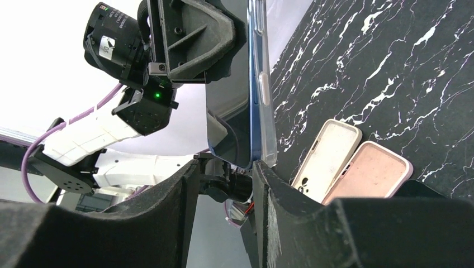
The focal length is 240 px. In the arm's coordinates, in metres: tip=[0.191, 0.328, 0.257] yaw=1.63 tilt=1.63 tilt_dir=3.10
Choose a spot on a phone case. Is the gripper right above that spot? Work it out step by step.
Phone case: at (340, 136)
Going straight down, the gripper lands at: (432, 243)
Error right in the image ≈ -0.035 m
Error up in the image ≈ 0.182 m
Image right, in the arm's axes = (cos(yaw), sin(yaw)) = (cos(1.63), sin(1.63)) = (-0.059, 0.998)
Image up, in the arm's axes = (-sin(yaw), cos(yaw)) = (-0.998, -0.059)
Move = error right · image right + error up · image up = -0.035 · (-0.059, 0.998) + 0.182 · (-0.998, -0.059) = (-0.180, -0.046) m
Goal = tip + move = (0.191, 0.328) + (-0.180, -0.046) = (0.011, 0.282) m
Length of the move = √((-0.180)² + (-0.046)²) = 0.186 m
Lined up (within 0.02 m)? 0.186 ≥ 0.02, so no
